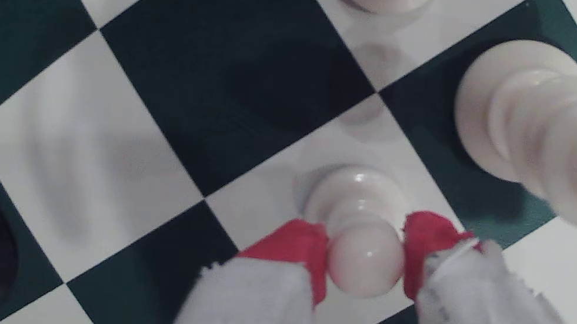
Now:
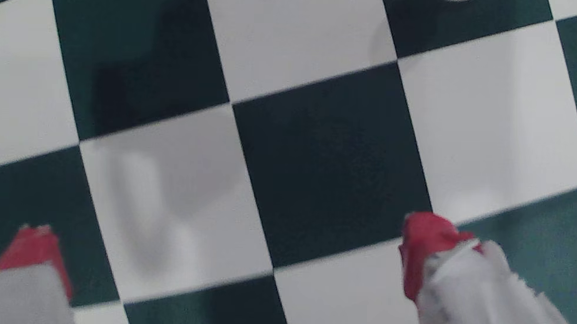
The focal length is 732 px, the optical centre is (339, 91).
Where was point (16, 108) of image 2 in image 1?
out of view
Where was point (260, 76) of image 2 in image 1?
out of view
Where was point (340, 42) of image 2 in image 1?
out of view
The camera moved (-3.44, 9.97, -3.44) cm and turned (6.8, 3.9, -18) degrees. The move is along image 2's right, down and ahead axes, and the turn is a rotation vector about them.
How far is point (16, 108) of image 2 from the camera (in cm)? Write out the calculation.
Same point in image 1: out of view, so can't triangulate
Depth by eye: about 15.3 cm
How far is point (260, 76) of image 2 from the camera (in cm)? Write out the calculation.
Same point in image 1: out of view, so can't triangulate
Depth by eye: about 15.3 cm
